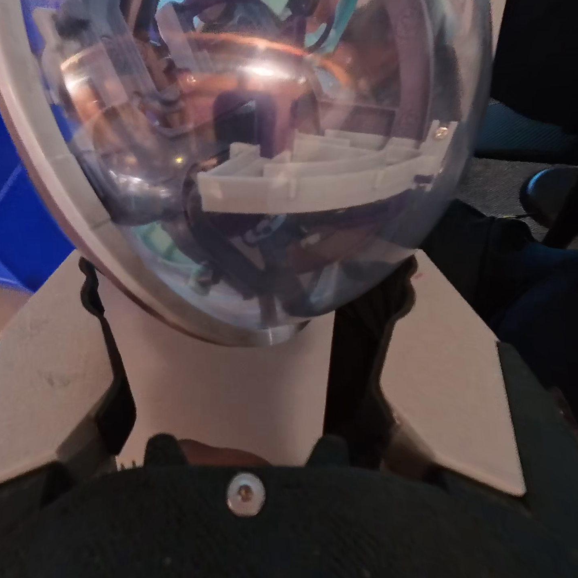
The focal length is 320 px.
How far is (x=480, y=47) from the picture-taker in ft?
0.27

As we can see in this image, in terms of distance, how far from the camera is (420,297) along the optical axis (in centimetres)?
10.2

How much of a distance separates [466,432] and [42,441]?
0.263 ft

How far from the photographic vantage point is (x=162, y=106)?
6.0 cm

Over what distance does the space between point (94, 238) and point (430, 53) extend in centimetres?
8.5

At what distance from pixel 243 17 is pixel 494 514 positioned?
0.326ft

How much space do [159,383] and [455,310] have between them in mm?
211

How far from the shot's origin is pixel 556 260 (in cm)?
40.5

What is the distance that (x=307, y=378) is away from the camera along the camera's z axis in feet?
0.77

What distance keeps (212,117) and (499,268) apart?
430 mm

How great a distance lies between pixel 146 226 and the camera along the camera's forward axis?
6.7 cm

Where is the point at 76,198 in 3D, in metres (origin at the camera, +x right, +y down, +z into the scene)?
(-0.044, -0.019, 0.060)

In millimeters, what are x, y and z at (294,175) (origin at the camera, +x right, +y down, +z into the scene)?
(1, -23, 65)

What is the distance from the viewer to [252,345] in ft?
0.34

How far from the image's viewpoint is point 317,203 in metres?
0.07

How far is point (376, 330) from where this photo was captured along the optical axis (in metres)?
0.46

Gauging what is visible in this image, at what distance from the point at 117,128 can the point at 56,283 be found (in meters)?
0.06

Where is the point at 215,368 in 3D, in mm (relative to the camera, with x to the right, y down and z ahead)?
(-56, 57, 240)
